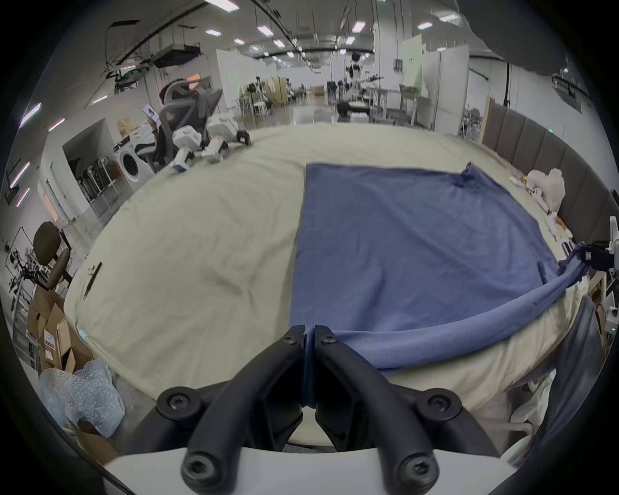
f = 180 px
Prompt: Which of the surface at 461,189 or the surface at 423,126 is the shorter distance from the camera?
Response: Of the surface at 461,189 and the surface at 423,126, the shallower in depth is the surface at 461,189.

Prompt: Tell me the distance from the camera to the surface at 191,350.
Response: Measured from the camera, the surface at 191,350 is 15.6 cm away.

Prompt: is the surface at 420,276 more distant from the lens than the surface at 391,208
Response: No.

Prompt: Quick one: depth of the surface at 326,194?
Response: The depth of the surface at 326,194 is 32.5 cm.

